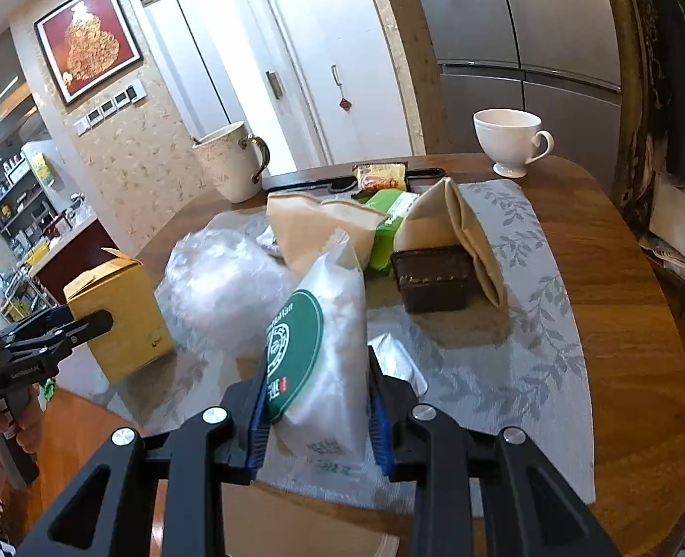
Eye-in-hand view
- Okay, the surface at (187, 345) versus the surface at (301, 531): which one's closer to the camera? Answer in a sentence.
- Looking at the surface at (187, 345) and the surface at (301, 531), the camera sits closer to the surface at (301, 531).
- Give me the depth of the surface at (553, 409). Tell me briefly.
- The camera depth at the surface at (553, 409) is 136 millimetres.
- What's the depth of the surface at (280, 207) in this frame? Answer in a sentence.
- From the lens, the surface at (280, 207) is about 247 millimetres away.
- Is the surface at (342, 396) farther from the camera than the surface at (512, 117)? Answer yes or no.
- No
